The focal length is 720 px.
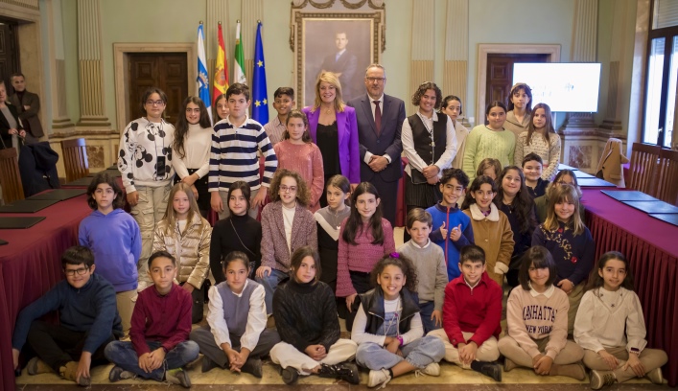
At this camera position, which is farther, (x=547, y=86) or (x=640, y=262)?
(x=547, y=86)

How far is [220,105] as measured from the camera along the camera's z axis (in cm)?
579

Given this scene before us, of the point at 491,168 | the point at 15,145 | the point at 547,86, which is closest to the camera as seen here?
the point at 491,168

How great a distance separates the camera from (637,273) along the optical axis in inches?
166

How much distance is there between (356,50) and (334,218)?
575 centimetres

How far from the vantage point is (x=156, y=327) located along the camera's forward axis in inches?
156

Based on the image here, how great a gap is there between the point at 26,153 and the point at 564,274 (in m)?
4.81

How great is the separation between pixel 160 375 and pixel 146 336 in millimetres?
246

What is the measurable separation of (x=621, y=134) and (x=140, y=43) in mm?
6665

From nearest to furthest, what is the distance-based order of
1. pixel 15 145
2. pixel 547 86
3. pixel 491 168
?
1. pixel 491 168
2. pixel 15 145
3. pixel 547 86

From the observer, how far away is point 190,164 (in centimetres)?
525

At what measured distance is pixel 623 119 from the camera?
9406mm

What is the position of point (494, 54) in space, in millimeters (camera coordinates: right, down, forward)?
(2209, -2011, 10234)

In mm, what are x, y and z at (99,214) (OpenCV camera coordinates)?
(-1491, 116, 4477)

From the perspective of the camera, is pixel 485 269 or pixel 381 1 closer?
pixel 485 269

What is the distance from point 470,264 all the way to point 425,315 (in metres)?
0.52

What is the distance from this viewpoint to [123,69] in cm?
1019

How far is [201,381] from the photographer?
153 inches

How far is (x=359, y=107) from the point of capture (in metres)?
5.46

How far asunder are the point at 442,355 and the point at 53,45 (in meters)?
7.69

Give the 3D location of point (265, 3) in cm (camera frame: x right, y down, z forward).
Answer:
(-103, -268, 1002)

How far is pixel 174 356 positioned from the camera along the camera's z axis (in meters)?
3.89

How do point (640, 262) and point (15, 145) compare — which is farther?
point (15, 145)
